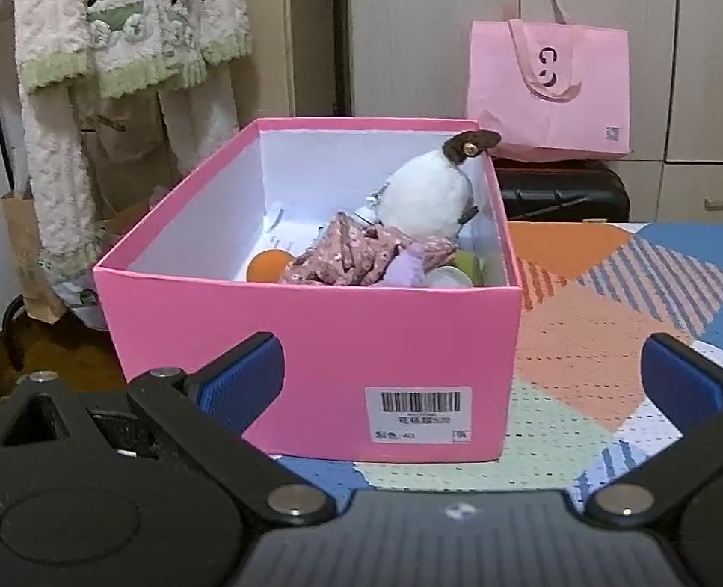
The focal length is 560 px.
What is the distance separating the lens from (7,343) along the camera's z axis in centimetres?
135.2

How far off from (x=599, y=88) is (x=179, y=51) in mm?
814

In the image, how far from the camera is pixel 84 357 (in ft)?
4.674

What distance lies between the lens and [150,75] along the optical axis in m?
0.896

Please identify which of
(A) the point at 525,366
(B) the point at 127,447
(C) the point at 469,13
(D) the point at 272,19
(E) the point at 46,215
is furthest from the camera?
(D) the point at 272,19

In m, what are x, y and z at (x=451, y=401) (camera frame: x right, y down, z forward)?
(0.040, 0.051, 0.256)

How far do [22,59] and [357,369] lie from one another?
79.6 centimetres

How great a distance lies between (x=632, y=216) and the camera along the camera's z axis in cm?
116.9

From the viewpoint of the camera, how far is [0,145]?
1221mm

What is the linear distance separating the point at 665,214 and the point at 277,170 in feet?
3.349

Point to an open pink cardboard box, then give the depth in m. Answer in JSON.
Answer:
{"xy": [309, 345], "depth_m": 0.247}

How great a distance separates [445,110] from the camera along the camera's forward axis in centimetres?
110.1

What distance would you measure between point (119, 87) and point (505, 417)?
87.2 centimetres

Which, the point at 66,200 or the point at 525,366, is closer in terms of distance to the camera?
the point at 525,366

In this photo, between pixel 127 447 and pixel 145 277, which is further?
pixel 145 277

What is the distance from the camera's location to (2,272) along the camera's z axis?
52.44 inches

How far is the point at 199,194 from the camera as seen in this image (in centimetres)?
37.0

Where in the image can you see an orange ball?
(268, 264)

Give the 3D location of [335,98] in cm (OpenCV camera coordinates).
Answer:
(-7.7, -50.0, 138.6)
